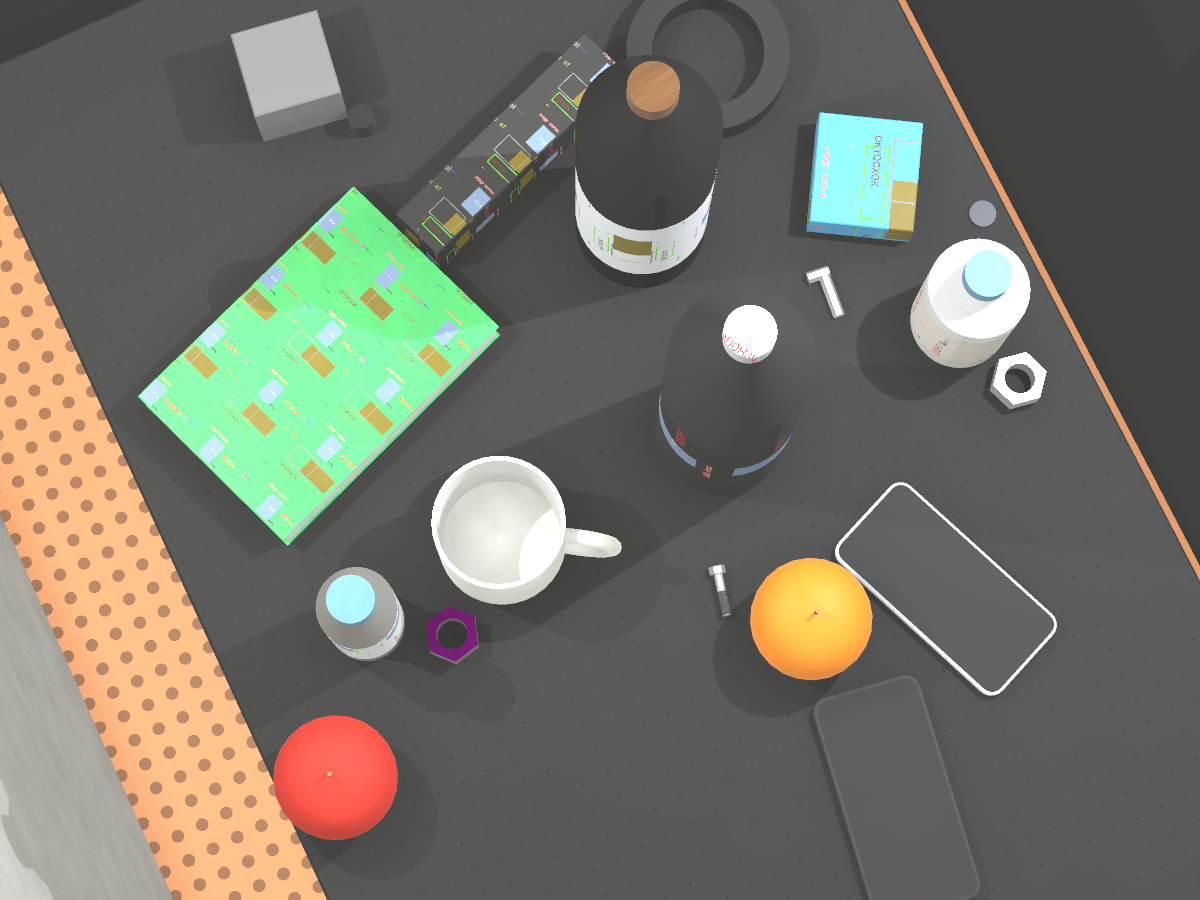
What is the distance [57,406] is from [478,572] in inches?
37.96

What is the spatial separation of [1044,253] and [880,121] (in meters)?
0.863

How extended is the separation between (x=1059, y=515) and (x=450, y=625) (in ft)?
1.349

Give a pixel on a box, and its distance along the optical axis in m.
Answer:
(502, 157), 1.812 m

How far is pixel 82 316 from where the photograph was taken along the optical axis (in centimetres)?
184.0

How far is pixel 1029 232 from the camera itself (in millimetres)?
2682

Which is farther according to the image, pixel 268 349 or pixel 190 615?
pixel 190 615

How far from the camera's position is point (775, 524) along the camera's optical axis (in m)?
1.820

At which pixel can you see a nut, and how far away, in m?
(1024,365), 1.826 m

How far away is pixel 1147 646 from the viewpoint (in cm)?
180.8

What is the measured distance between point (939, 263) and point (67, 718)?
3.432 ft

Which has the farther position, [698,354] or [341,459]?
[341,459]

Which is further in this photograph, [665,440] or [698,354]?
[665,440]

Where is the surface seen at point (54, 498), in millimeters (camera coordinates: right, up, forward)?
(-526, -47, 2639)

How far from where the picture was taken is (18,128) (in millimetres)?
1861

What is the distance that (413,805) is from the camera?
1786 millimetres

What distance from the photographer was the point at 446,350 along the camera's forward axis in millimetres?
1810

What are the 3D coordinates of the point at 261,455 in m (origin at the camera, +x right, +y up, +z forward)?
(-0.222, -0.004, 1.797)

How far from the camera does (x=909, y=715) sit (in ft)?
5.875
